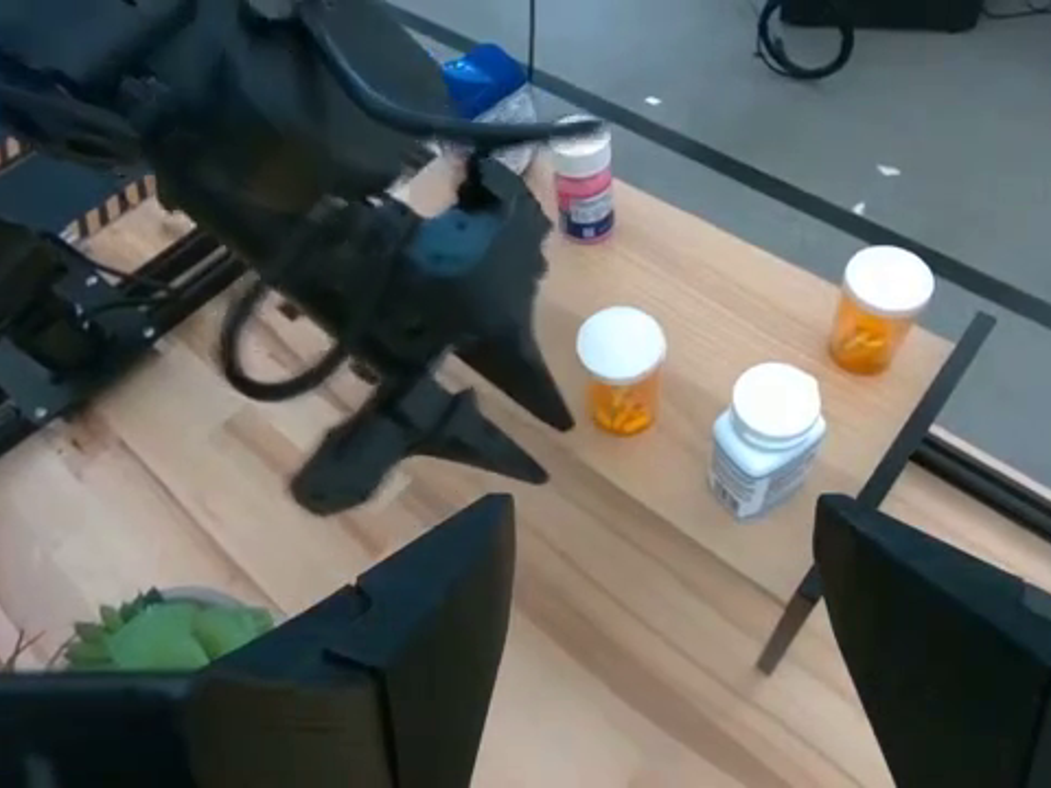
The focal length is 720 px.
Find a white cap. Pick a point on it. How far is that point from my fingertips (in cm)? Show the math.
Where the fingertips would meet: pixel (674, 520), depth ≈ 10.9 cm
White cap: pixel (890, 283), depth ≈ 37.6 cm
Forward = object depth - fingertip depth = 37.6 - 10.9 = 26.7 cm
Right of the fingertips ≈ 14.0 cm
Down from the fingertips ≈ -7.9 cm
Distance = √(forward² + right² + down²) = √(26.7² + 14.0² + (-7.9)²) = 31.2 cm
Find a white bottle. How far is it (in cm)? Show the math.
Position in the image: (769, 427)
Edges: (716, 419), (809, 463)
Span in the image = √((809 - 716)² + (463 - 419)²) = 103 px
Physical span ≈ 4.9 cm
Depth = focal length × physical span / span in the image = 720 × 4.9 / 103 = 34.3 cm
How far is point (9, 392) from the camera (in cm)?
61.8
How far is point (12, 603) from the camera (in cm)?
54.2
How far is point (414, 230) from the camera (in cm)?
28.7
